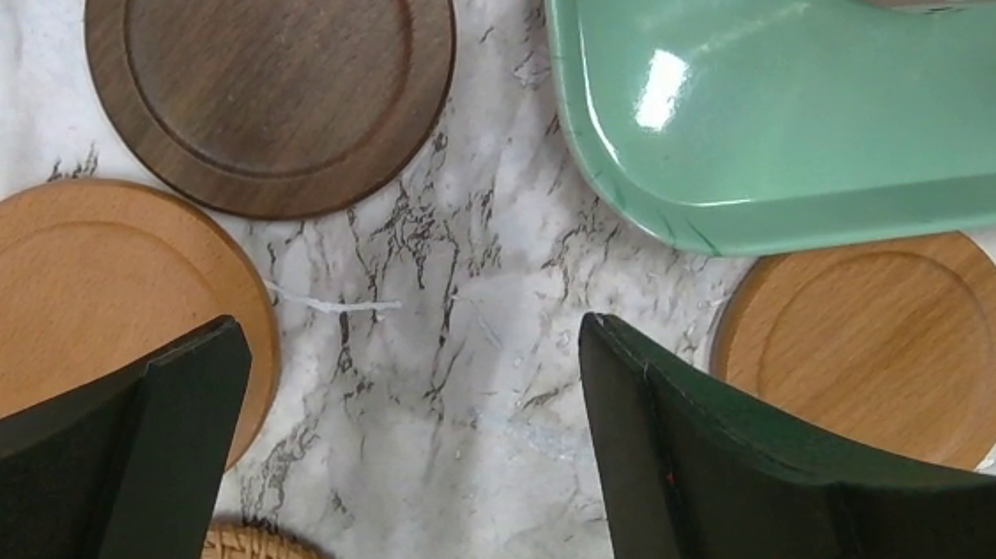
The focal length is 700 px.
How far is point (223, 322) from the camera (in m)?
0.139
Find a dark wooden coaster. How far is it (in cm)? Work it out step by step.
Pixel: (271, 13)
Endpoints: (87, 32), (453, 32)
Size in the image = 453 - 87 = 366 px
Physical size ≈ 8.9 cm
Distance = focal length × physical size / size in the image = 700 × 8.9 / 366 = 17.0 cm
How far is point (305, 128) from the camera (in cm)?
17.4
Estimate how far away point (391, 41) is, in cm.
17.2
